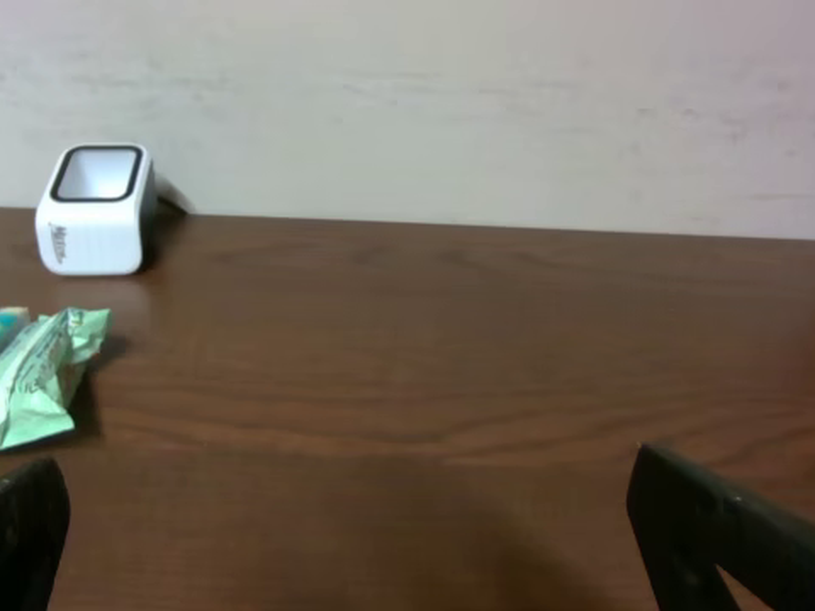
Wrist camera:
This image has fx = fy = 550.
Which side would I find the green packet at (12, 413) on relative to my fingers, left or right?
Left
how far in front of the tool tip is the green packet at (12, 413), along the approach
Round it.
17 cm
